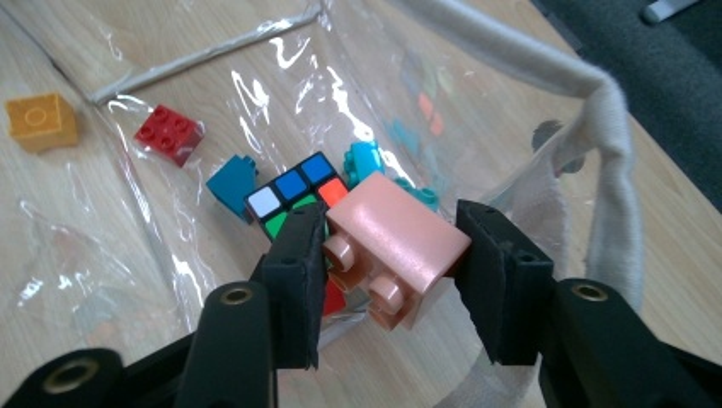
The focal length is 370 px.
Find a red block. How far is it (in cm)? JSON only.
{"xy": [169, 133], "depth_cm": 26.1}
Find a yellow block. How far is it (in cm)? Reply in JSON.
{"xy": [41, 114], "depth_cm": 25.2}
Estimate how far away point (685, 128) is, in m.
1.131
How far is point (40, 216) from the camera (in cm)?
25.3
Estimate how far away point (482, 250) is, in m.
0.082
